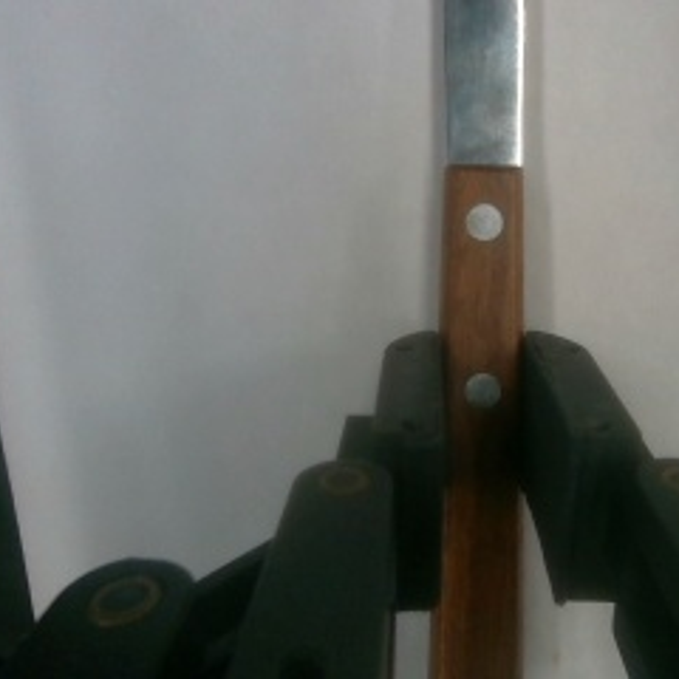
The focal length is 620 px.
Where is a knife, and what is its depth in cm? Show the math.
Position in the image: (479, 284)
Opposite edges: (442, 339), (518, 339)
Apparent size = 518 − 442 = 76 px
Real size ≈ 1.1 cm
Depth = focal length × real size / apparent size = 620 × 1.1 / 76 = 9.0 cm
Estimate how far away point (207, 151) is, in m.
0.114
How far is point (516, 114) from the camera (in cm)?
9.5
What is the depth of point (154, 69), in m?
0.113
